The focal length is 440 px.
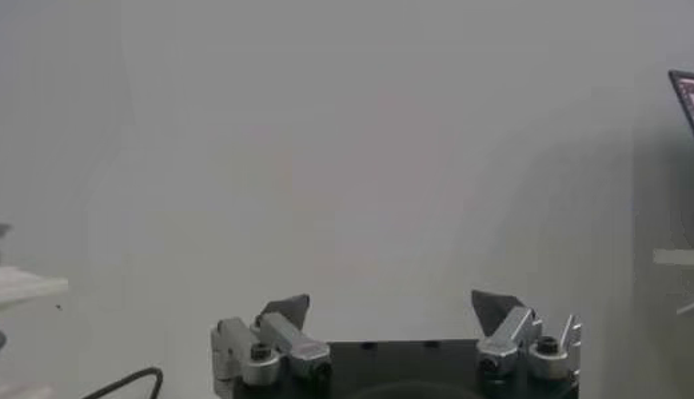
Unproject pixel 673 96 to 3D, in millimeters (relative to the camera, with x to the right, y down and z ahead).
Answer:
(524, -165, 665)

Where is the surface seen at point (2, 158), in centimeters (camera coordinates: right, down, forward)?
(-38.9, -4.6, 52.6)

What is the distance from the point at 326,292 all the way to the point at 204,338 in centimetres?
15.5

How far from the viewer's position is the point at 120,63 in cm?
54.9

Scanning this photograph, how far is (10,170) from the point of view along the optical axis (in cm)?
52.6

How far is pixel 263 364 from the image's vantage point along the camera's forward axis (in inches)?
5.42

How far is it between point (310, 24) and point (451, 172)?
0.273m

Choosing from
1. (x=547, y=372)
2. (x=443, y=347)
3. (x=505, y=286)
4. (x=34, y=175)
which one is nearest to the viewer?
(x=547, y=372)

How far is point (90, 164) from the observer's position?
53.9 cm

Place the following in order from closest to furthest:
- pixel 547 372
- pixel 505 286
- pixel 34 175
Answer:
1. pixel 547 372
2. pixel 34 175
3. pixel 505 286

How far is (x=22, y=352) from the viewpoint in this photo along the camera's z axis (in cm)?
51.8

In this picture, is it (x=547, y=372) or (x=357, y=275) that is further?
(x=357, y=275)

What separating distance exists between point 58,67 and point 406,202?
17.63 inches

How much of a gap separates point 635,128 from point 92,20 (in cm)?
76.3

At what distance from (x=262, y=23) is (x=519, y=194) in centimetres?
41.9

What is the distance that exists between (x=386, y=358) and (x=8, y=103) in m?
0.572

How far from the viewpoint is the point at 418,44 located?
1.992 ft

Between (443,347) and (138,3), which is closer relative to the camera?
(443,347)

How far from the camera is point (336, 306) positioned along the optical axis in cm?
56.4

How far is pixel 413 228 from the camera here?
587mm

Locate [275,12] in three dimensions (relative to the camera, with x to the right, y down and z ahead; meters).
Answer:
(-0.091, -0.241, 0.580)

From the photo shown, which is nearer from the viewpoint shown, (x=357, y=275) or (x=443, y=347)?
(x=443, y=347)

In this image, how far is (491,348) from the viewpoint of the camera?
14.4 centimetres
